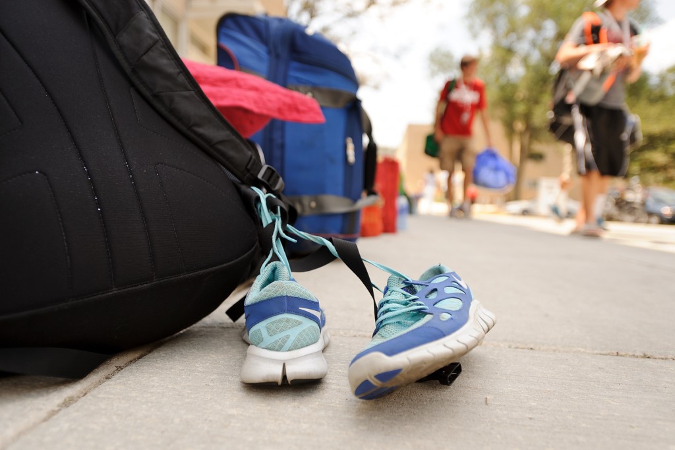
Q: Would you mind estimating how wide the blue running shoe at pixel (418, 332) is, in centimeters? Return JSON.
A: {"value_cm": 11.0}
